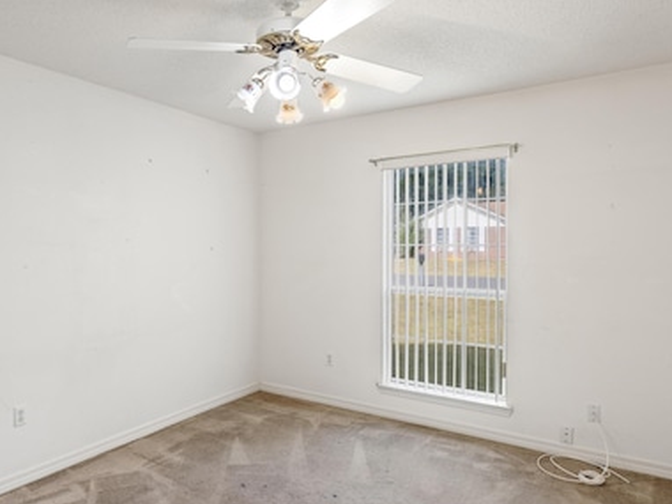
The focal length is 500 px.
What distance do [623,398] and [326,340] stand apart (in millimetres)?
2164

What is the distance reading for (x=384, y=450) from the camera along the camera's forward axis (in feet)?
11.6

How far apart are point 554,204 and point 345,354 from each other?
200cm

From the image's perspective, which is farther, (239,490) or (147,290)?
(147,290)

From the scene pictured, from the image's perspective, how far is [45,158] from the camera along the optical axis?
2.89 metres

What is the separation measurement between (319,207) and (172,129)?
4.73ft

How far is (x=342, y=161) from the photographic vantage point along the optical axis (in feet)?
14.4

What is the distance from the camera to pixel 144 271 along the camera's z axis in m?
3.61

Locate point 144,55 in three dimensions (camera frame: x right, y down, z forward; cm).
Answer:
(-111, -113, 275)

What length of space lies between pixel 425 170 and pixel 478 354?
57.3 inches

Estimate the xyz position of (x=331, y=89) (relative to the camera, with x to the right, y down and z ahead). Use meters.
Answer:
(-0.03, -0.72, 2.25)

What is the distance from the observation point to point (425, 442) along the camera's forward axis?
12.1ft

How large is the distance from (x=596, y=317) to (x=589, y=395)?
0.51 m

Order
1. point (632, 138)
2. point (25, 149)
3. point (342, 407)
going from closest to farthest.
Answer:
point (25, 149) → point (632, 138) → point (342, 407)

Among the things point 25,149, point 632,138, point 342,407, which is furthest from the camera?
point 342,407

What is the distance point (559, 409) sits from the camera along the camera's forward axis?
361 cm

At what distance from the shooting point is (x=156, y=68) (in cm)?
296

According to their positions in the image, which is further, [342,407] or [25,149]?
[342,407]

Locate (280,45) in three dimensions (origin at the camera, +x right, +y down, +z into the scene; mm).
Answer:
(-246, -875, 2102)

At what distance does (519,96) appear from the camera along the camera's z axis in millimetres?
3711

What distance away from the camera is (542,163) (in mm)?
3654

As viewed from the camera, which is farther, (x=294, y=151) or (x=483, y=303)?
(x=294, y=151)

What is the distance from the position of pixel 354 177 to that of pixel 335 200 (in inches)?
10.5
